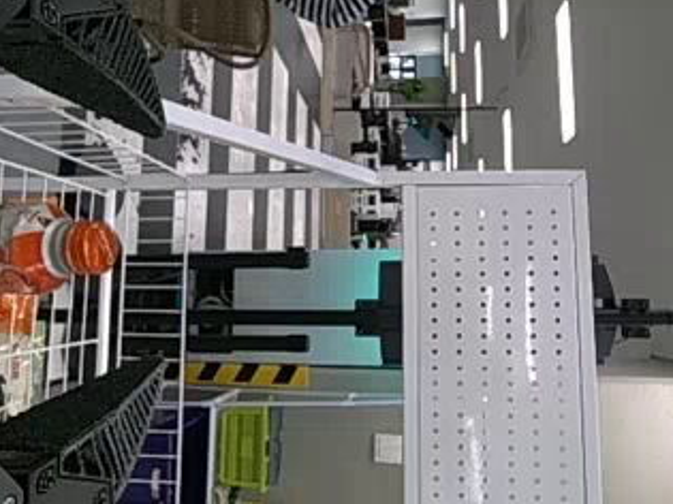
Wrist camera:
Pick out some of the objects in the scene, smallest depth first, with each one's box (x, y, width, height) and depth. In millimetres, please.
1. white perforated metal panel: [406, 186, 194, 318]; 471 mm
2. black metal pole: [128, 308, 274, 21]; 1384 mm
3. black metal pole: [128, 248, 182, 23]; 1694 mm
4. black metal pole: [186, 335, 124, 20]; 1722 mm
5. green plastic crate: [220, 408, 51, 85]; 1801 mm

